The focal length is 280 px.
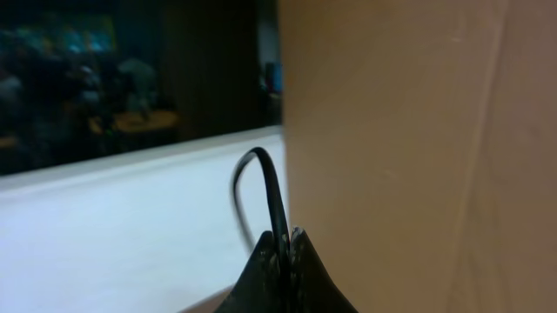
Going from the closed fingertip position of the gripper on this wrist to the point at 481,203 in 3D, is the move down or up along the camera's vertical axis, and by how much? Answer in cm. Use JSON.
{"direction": "down", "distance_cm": 3.3}

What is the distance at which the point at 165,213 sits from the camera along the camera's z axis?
1.961 feet

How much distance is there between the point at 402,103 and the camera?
1.469 feet

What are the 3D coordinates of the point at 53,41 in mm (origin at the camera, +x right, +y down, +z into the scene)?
(-1004, -515, 1263)

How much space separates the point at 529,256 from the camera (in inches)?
14.38

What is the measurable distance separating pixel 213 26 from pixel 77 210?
1.31m

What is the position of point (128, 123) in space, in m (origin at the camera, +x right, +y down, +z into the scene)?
(-0.770, -0.164, 1.467)

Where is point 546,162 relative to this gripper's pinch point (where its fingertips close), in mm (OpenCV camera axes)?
(319, -27, 235)

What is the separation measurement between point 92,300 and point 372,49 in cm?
69.0

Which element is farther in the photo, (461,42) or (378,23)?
(378,23)

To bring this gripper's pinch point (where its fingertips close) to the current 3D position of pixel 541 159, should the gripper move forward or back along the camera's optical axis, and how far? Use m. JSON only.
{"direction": "forward", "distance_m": 0.237}

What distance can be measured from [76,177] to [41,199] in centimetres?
5.8

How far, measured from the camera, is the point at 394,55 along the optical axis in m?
0.44

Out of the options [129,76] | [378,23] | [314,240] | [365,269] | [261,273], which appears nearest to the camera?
[261,273]

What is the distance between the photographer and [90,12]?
51.57 inches

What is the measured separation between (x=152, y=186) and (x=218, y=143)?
6.58 inches

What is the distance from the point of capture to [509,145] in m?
0.35

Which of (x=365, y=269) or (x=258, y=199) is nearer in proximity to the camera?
(x=365, y=269)

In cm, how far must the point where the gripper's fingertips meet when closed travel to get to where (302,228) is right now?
66.4

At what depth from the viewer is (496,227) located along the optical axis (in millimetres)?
385

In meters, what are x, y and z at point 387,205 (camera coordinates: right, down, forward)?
(0.204, 0.092, 0.515)

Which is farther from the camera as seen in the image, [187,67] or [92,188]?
[187,67]

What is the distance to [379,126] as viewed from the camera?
490mm

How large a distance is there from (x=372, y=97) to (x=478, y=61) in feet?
0.53

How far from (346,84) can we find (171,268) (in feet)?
1.77

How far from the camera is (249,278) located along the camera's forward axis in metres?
0.07

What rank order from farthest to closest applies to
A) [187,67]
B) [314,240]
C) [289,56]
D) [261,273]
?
[187,67], [314,240], [289,56], [261,273]
